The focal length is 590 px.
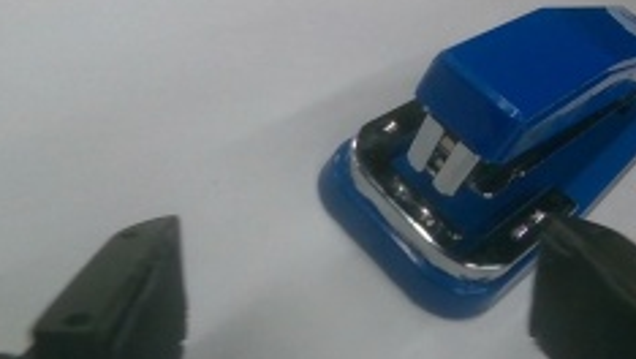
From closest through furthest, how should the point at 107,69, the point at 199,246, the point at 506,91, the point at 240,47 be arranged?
the point at 506,91
the point at 199,246
the point at 107,69
the point at 240,47

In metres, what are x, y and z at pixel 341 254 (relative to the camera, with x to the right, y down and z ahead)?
(0.006, 0.020, 0.155)

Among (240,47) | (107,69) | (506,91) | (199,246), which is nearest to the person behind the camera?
(506,91)

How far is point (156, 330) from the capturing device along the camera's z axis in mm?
80

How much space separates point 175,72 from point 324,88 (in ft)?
0.15

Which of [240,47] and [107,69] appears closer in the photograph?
[107,69]

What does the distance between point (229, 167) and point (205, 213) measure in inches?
0.68

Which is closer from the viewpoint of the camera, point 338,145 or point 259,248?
point 259,248

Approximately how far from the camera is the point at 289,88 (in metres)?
0.19

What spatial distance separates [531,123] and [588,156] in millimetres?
71

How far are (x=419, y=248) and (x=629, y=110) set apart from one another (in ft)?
0.33

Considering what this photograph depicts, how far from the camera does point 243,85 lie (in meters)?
0.19

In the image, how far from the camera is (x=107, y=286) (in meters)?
0.07

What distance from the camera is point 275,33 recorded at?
20.5cm

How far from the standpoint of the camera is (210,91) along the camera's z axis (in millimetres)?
181

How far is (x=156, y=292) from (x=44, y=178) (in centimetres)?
8.3

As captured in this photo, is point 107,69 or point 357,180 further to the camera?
point 107,69

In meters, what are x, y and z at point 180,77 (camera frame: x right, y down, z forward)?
(-0.042, -0.031, 0.182)

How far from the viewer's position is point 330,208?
6.39 inches

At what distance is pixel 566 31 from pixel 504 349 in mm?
80

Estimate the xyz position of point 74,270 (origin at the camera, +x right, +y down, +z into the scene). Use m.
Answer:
(-0.057, 0.021, 0.134)

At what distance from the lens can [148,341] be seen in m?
0.08

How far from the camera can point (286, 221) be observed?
6.20 inches
